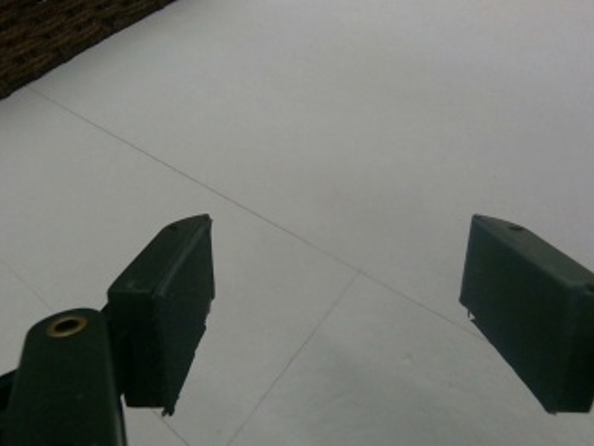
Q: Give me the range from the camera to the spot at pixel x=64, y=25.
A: 12.1in.
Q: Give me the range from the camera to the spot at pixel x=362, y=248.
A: 7.2in.
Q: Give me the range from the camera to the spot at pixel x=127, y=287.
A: 2.7in.
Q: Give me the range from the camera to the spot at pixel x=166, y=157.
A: 9.3in.
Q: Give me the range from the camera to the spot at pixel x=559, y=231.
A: 6.9in.
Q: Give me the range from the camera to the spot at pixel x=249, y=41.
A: 12.2in.
